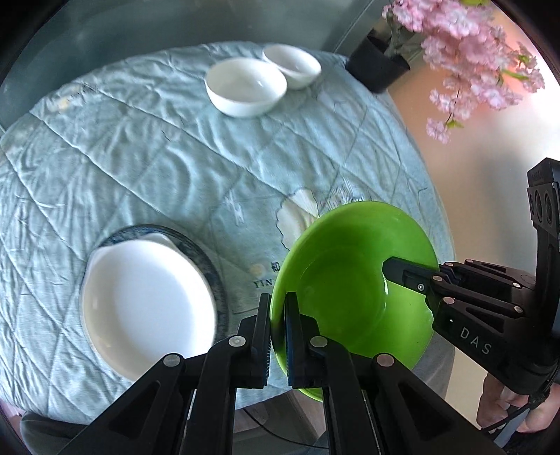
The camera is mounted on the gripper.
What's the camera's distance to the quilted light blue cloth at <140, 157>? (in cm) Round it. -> Roughly 22 centimetres from the viewpoint.
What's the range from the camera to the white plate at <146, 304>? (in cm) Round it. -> I'd estimate 19 centimetres.
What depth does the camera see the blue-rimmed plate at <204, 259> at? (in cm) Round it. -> It's about 21 centimetres away.
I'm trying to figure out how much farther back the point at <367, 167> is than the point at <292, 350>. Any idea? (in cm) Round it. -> Around 24 centimetres, I think.
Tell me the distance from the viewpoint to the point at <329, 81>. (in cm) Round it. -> 33 centimetres, roughly.
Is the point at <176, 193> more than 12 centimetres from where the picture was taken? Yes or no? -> yes
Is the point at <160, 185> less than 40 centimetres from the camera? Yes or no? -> yes
